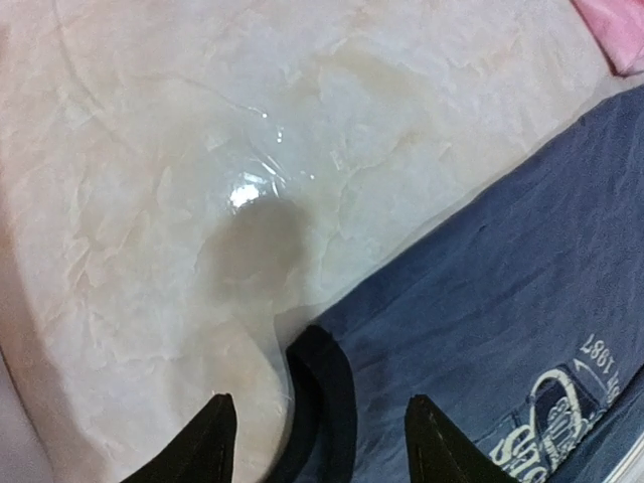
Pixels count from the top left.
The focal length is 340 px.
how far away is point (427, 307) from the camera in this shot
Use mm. Point (427, 307) is at a depth of 168 millimetres.
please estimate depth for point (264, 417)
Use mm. In this image, the depth of point (264, 417) is roughly 161 millimetres.
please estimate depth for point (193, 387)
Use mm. The photo places point (193, 387) at a depth of 154 millimetres.
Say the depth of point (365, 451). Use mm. From the lens, point (365, 451) is about 169 millimetres away.
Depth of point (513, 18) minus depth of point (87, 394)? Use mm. The difference in camera distance, point (513, 18) minus point (87, 394), is 36 millimetres.
